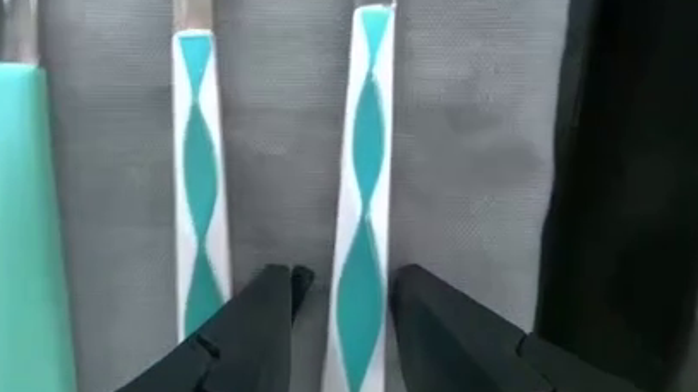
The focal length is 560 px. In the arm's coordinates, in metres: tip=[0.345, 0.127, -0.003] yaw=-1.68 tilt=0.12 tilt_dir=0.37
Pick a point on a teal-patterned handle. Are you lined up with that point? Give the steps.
Teal-patterned handle: at (357, 203)
Going straight down, the gripper lands at: (355, 297)
Error right in the picture: about 0.000 m
Error up in the picture: about 0.019 m
Picture right, in the arm's axes = (cos(yaw), sin(yaw)) = (cos(-1.68), sin(-1.68)) = (-0.109, -0.994)
Picture up, in the arm's axes = (-sin(yaw), cos(yaw)) = (0.994, -0.109)
Move = error right * picture right + error up * picture up = 0.000 * (-0.109, -0.994) + 0.019 * (0.994, -0.109) = (0.019, -0.002) m
Target = tip + move = (0.345, 0.127) + (0.019, -0.002) = (0.364, 0.125) m
Length of the move = sqrt(0.019^2 + (-0.002)^2) = 0.019 m
Lined up (within 0.02 m)? 0.019 < 0.02, so yes
